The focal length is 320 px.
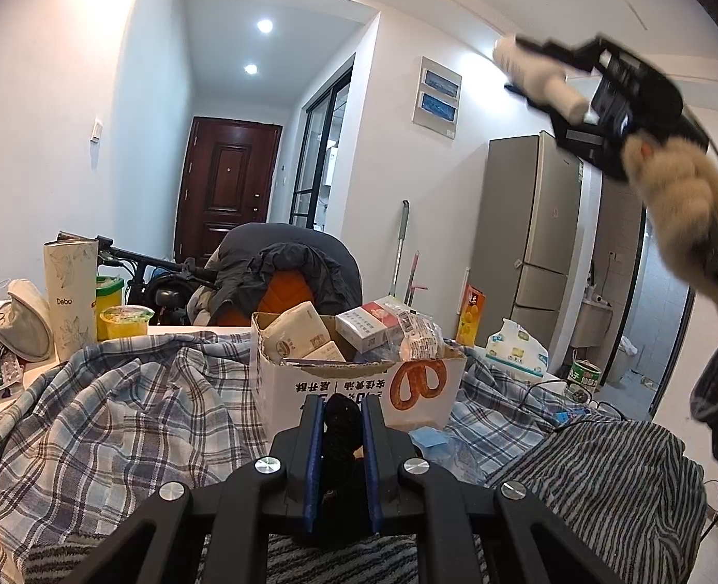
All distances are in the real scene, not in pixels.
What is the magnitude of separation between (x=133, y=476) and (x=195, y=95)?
13.899 ft

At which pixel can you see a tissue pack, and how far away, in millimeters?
(517, 349), 551 millimeters

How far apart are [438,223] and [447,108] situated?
30.50 inches

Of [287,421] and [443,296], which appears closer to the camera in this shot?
[287,421]

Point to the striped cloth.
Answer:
(602,469)

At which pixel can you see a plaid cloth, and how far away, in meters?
[101, 417], 0.214 meters

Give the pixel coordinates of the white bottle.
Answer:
(540, 79)

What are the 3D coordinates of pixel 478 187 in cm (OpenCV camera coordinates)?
(80.9, -71.6, 197.2)

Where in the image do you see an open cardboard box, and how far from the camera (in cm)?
(360, 382), 27.8 cm

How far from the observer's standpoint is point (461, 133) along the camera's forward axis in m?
1.818

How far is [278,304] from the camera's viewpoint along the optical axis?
0.843 meters

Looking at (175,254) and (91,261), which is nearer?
(91,261)

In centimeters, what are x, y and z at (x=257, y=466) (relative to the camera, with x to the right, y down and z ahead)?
(-2.6, 4.5, 7.1)

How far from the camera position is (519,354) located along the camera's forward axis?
54.7 centimetres

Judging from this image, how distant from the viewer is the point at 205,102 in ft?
10.573

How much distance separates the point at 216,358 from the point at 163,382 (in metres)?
0.088

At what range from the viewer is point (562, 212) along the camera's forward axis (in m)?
1.672

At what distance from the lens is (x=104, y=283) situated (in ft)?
1.287

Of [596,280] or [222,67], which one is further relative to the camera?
[596,280]

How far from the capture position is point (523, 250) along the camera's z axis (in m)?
1.666

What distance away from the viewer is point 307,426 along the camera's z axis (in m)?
0.093

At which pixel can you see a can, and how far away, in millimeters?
[583,377], 470 millimeters

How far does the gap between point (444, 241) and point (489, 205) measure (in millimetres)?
407
